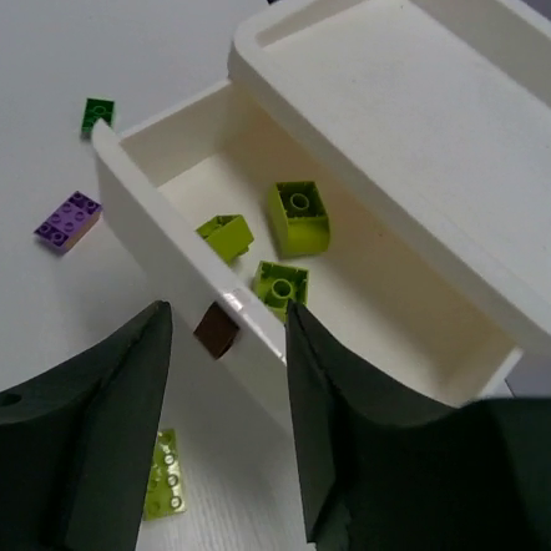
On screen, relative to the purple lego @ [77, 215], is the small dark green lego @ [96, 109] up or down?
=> up
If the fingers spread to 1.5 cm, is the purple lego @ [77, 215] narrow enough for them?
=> no
